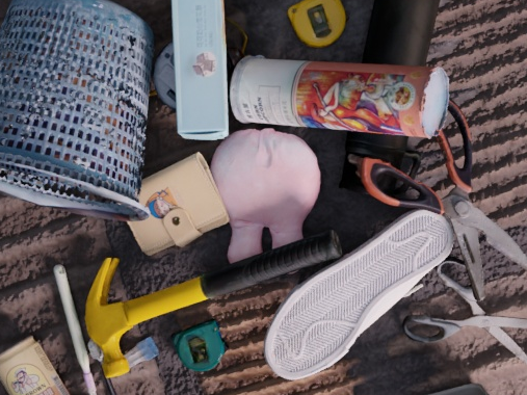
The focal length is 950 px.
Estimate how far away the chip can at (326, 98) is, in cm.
96.7
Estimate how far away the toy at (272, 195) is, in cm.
104.1
